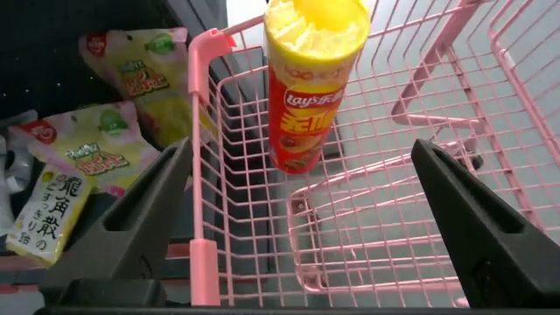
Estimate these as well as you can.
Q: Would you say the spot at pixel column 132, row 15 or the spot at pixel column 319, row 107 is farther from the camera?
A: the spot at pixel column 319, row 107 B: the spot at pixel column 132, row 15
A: B: the spot at pixel column 132, row 15
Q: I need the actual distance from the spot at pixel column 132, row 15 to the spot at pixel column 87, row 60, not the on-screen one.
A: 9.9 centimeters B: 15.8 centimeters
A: A: 9.9 centimeters
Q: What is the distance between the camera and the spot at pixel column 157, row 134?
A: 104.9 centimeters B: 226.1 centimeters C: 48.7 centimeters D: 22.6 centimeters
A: C: 48.7 centimeters
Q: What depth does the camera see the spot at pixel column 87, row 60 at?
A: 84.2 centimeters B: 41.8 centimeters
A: B: 41.8 centimeters
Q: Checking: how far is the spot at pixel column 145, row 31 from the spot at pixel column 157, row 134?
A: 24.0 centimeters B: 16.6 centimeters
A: B: 16.6 centimeters
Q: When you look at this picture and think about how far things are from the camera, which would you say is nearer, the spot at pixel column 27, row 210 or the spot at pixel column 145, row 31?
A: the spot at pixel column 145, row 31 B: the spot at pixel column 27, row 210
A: A: the spot at pixel column 145, row 31
